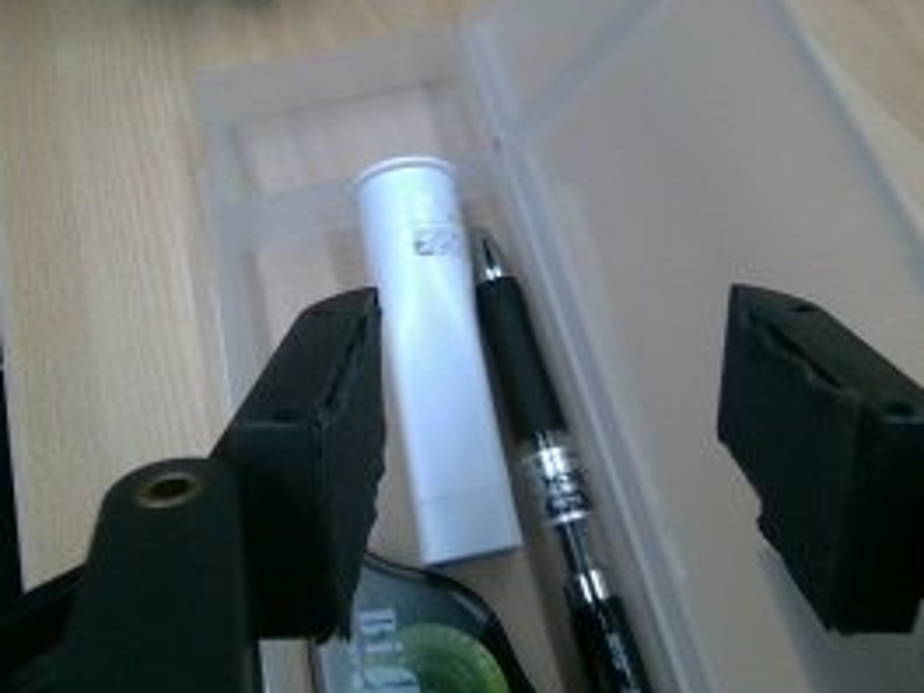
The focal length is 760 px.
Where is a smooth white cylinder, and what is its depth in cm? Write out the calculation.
Pixel: (414, 239)
Edges: (400, 158), (472, 554)
Size in pixels = sqrt((472 - 400)**2 + (554 - 158)**2) = 402 px
Actual size ~ 8.8 cm
Distance from the camera = focal length * actual size / size in pixels = 760 * 8.8 / 402 = 16.6 cm
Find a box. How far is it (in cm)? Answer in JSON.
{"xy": [635, 166], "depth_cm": 20.3}
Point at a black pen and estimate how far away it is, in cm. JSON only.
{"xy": [547, 456], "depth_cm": 16.0}
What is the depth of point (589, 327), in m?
0.183
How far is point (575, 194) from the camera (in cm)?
19.9
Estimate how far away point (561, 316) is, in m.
0.184
